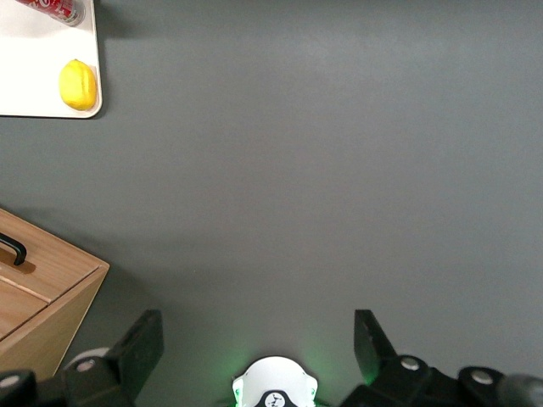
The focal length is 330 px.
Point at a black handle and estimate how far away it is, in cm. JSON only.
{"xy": [21, 251], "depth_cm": 53.2}
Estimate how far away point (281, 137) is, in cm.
61.9
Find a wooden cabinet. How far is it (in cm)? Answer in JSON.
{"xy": [43, 297], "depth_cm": 50.3}
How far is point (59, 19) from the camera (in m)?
0.54
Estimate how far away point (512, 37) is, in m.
0.59
